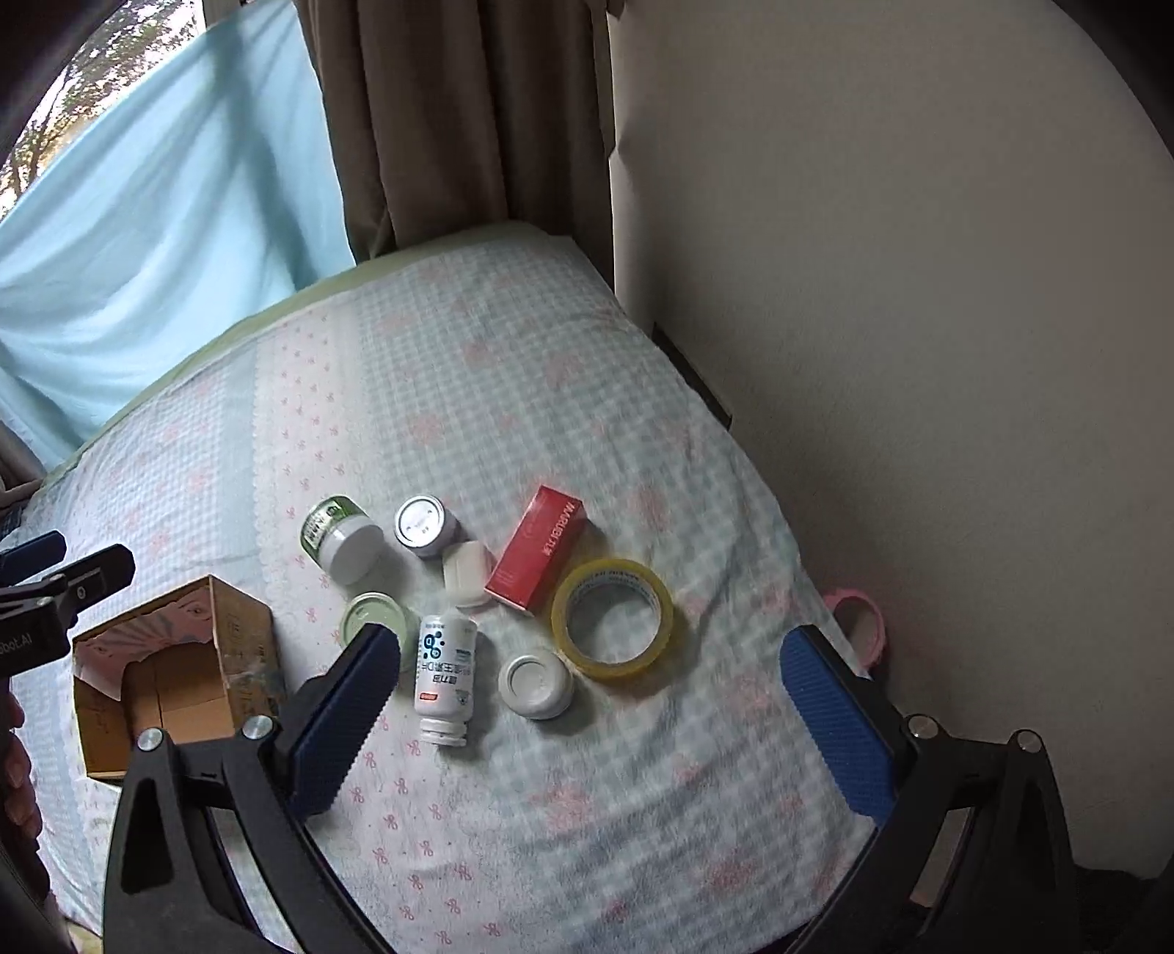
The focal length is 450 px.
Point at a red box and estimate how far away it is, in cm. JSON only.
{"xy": [536, 547], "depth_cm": 36.4}
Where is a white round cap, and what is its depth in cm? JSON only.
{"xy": [536, 685], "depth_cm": 30.9}
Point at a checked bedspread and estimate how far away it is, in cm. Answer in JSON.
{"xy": [572, 808], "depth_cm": 29.1}
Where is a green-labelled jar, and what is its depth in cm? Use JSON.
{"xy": [339, 540], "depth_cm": 34.6}
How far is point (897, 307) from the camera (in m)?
0.320
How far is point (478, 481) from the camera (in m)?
0.436
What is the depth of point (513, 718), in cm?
33.3
